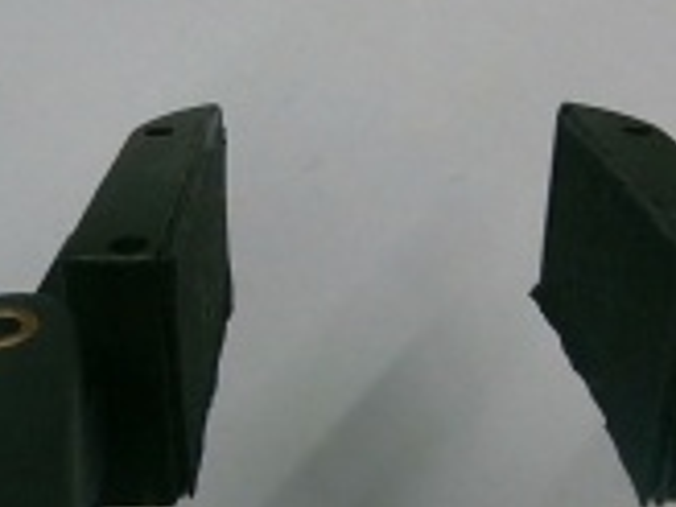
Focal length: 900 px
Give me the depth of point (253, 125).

0.164m

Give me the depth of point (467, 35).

0.178m

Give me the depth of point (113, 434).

0.083m

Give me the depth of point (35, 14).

0.176m

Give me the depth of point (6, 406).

0.067m

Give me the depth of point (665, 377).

0.082m

